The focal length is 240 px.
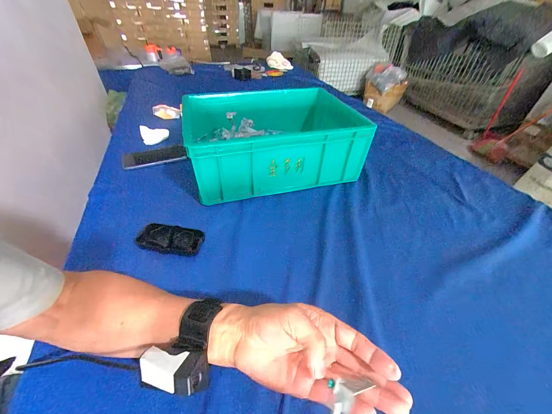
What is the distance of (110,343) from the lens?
0.260 meters

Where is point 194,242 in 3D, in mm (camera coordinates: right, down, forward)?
(-147, 64, 424)

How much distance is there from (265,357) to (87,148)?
1529 mm

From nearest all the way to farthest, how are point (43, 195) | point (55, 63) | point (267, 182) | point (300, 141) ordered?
1. point (300, 141)
2. point (267, 182)
3. point (55, 63)
4. point (43, 195)

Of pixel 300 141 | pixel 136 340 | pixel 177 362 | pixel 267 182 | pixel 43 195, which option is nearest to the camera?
pixel 177 362

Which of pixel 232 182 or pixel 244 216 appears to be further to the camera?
pixel 244 216

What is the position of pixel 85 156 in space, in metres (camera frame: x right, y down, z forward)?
(-1.058, -0.283, 1.307)

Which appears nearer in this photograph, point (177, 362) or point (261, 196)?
point (177, 362)

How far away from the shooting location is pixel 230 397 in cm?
30.0

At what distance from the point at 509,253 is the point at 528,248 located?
47 millimetres

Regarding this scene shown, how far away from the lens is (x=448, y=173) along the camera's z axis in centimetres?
62.5

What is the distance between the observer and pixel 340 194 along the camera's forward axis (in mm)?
571

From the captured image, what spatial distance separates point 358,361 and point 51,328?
1.090ft

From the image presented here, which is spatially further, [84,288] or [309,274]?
[309,274]

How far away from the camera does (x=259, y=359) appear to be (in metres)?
0.237

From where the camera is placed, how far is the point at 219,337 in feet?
0.836

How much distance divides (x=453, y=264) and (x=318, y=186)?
0.308 m

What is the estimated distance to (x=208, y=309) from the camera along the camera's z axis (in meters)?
0.265

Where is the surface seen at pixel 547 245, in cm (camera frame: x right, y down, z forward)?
(51.7, 7.3, 45.0)

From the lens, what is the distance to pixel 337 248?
53.4cm

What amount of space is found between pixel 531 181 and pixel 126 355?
2.513 metres

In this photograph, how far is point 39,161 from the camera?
48.26 inches

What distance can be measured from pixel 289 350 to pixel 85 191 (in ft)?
5.218
